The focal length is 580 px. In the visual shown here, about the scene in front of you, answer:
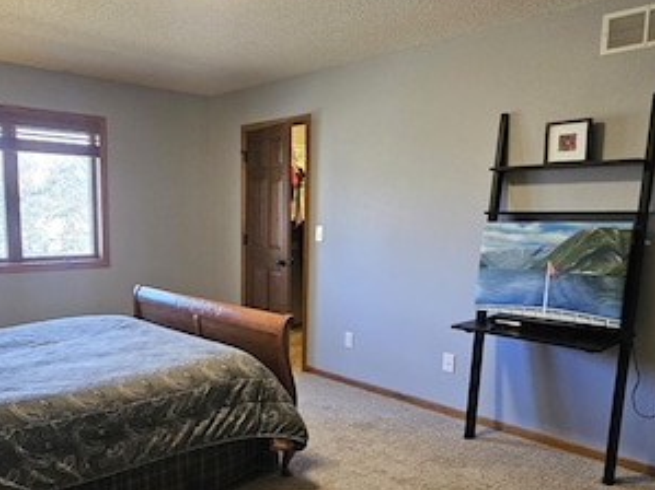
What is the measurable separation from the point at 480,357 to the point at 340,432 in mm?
926

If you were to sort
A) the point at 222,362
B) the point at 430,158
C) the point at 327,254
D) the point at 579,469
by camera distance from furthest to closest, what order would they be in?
the point at 327,254 > the point at 430,158 > the point at 579,469 > the point at 222,362

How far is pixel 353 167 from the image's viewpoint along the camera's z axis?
4331 millimetres

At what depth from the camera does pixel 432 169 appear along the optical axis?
3.88m

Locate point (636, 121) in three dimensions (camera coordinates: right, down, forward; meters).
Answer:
(1.52, -0.60, 3.12)

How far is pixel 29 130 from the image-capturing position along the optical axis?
14.3 ft

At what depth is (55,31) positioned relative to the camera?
3.52 metres

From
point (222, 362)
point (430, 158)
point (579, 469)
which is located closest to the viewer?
point (222, 362)

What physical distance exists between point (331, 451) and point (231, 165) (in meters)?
3.00

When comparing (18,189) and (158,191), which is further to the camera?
(158,191)

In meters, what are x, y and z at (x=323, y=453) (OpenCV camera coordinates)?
(-0.03, 1.15, 3.11)

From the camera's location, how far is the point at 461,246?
3.75 m

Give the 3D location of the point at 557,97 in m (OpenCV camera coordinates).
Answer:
(1.23, -0.79, 3.37)

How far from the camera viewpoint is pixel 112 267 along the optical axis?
191 inches

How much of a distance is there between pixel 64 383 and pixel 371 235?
2.55m

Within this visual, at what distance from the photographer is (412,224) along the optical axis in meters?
3.99

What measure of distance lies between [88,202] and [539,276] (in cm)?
351

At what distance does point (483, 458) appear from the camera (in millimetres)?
3144

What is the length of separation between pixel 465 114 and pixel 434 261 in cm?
92

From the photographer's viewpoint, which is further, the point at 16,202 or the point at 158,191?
the point at 158,191

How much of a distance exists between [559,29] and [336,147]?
1650 millimetres

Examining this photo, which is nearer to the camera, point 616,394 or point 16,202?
point 616,394

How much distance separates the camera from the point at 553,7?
332 cm
